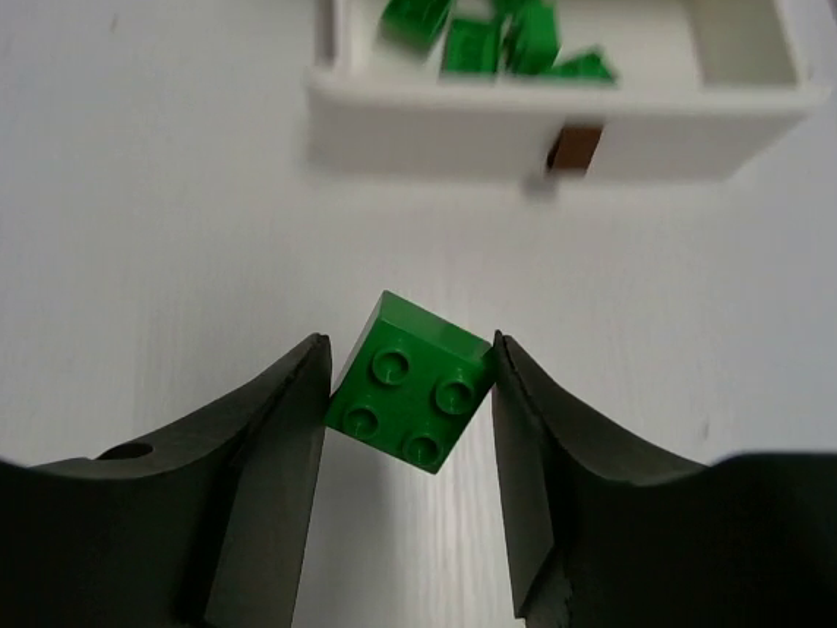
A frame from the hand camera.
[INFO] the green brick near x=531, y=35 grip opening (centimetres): 2.8
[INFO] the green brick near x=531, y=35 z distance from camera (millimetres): 319
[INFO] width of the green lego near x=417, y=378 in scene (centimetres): 2.9
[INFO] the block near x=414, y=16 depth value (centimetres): 32.6
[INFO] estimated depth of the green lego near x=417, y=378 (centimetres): 12.5
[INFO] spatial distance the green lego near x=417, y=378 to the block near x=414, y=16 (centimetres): 26.6
